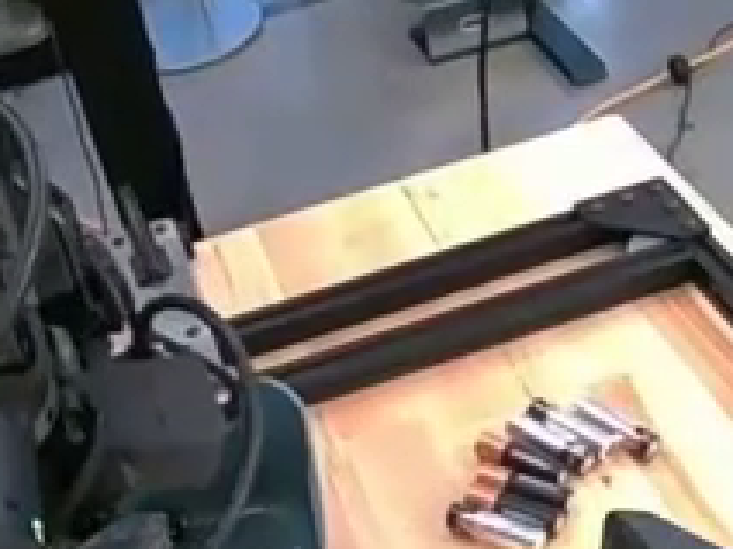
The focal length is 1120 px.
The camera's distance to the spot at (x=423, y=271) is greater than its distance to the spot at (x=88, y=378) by 0.25 m.
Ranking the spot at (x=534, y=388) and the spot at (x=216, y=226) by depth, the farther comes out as the spot at (x=216, y=226).
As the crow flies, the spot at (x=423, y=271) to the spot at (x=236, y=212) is 1.60 m.
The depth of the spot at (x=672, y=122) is 2.33 m.
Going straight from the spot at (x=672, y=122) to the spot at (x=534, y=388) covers 1.82 m.
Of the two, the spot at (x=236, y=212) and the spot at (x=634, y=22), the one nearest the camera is the spot at (x=236, y=212).
